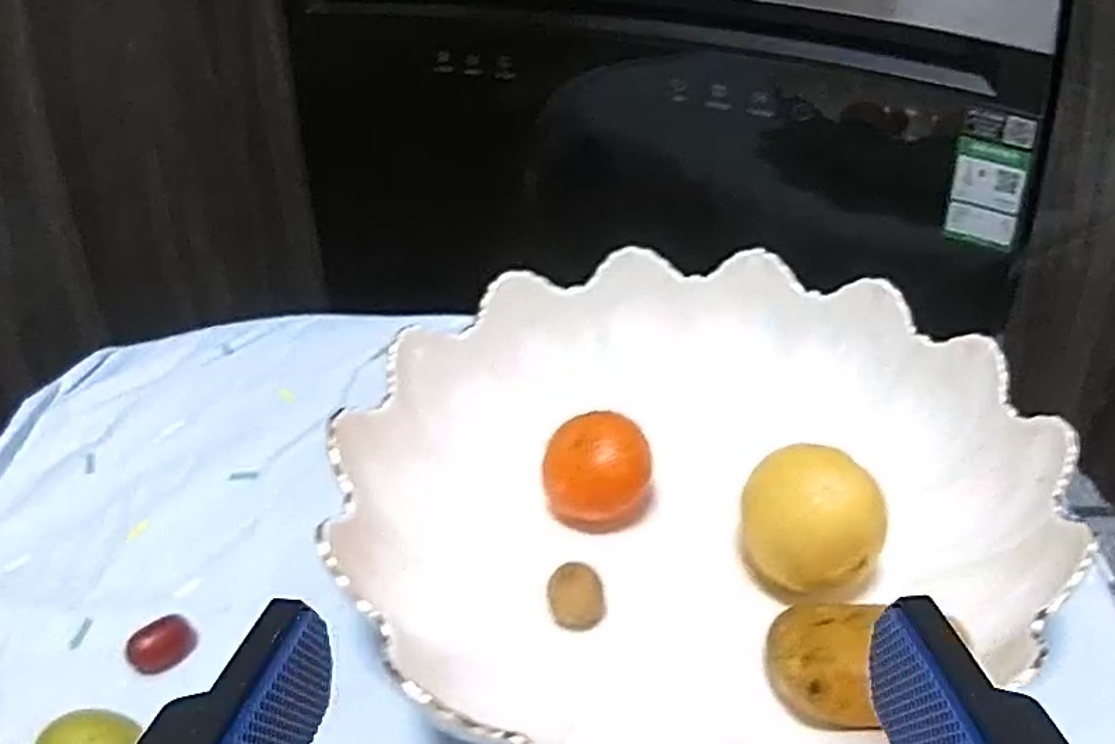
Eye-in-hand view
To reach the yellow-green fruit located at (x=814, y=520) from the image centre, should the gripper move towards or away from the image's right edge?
towards
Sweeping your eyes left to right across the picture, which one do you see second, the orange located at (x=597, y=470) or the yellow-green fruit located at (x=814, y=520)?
the yellow-green fruit
